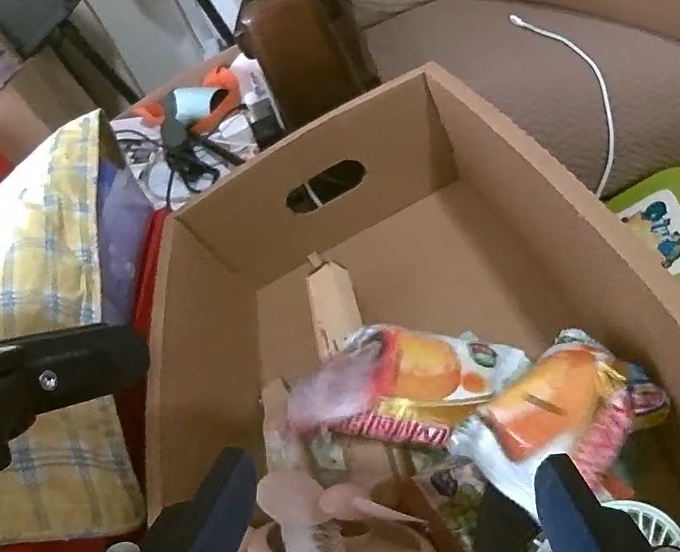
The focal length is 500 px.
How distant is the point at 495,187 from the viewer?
318 mm

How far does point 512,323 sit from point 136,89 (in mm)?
956

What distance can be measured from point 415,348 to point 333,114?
19.4cm

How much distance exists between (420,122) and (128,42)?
0.975m

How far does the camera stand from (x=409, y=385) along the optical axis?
24.5 cm

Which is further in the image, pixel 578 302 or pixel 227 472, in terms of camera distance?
pixel 578 302

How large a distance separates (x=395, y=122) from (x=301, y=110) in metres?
0.123

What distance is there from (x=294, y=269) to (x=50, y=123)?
0.652m

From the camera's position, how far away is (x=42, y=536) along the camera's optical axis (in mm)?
169

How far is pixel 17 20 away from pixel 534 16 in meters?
0.866

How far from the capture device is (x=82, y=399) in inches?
4.71

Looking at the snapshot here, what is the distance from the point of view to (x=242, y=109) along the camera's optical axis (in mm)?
690

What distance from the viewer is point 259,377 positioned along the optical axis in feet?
1.223

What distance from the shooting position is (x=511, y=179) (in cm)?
27.5

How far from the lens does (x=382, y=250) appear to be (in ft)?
1.325

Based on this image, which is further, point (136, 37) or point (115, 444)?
point (136, 37)

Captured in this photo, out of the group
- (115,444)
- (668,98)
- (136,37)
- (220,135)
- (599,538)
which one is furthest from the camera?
(136,37)

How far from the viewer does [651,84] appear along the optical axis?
1.280 ft

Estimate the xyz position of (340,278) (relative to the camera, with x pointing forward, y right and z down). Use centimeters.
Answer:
(34.5, 0.0, 0.2)

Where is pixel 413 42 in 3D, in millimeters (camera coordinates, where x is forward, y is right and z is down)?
(600, 88, -307)

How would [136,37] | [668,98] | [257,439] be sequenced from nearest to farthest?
[257,439]
[668,98]
[136,37]

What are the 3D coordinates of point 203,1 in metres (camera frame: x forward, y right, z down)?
(0.899, -0.293, -0.570)

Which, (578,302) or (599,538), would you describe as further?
(578,302)
